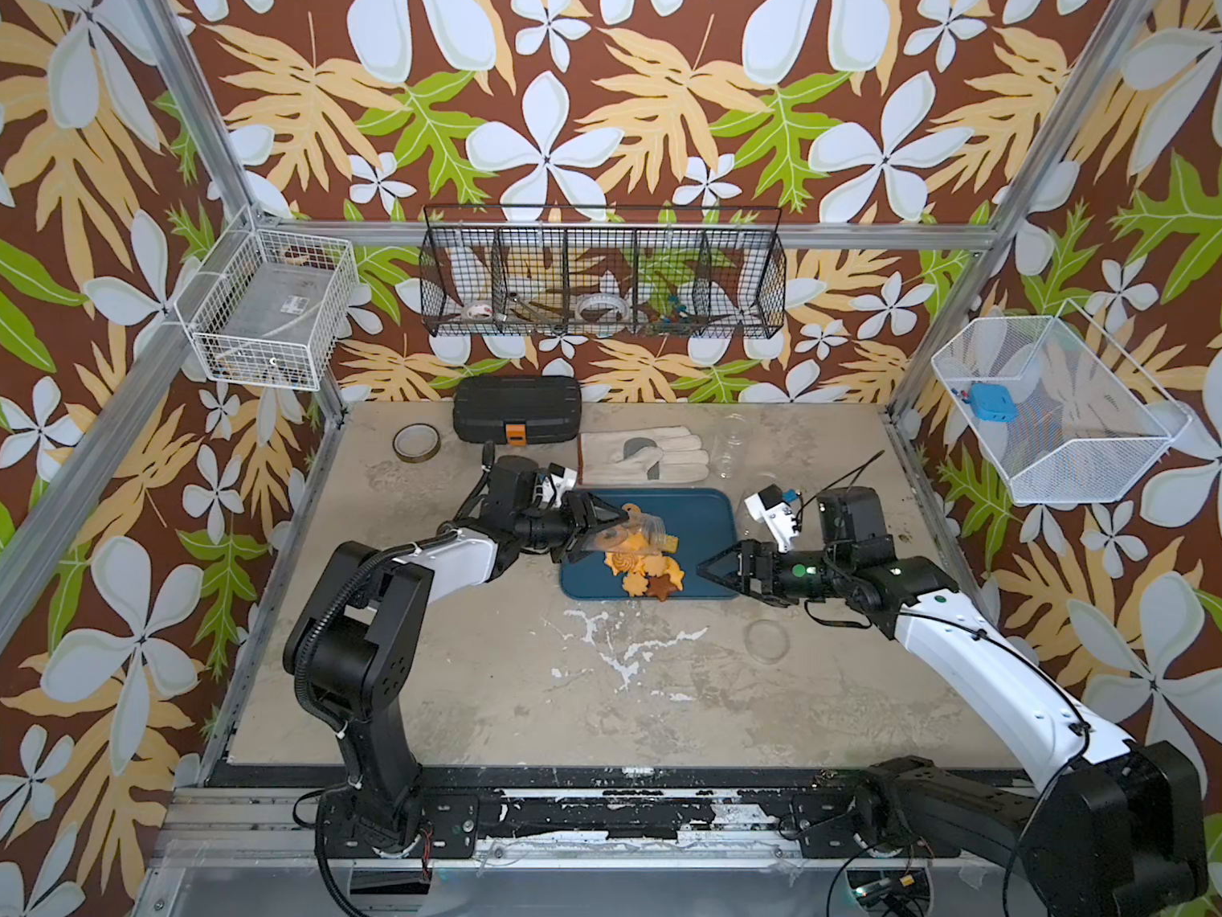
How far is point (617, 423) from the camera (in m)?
1.217
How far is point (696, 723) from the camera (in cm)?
84.7
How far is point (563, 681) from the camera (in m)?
0.880
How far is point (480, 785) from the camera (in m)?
0.802
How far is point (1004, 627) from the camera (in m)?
0.964
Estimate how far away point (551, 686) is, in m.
0.877
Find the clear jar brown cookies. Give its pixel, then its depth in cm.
(729, 452), 111.5 cm
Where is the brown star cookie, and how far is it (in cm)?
(659, 586), 95.4 cm
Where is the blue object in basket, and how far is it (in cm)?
(991, 402), 87.8 cm
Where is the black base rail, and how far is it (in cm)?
(638, 814), 77.1 cm
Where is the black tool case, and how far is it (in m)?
(508, 411), 1.156 m
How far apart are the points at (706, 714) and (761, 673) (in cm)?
10.6
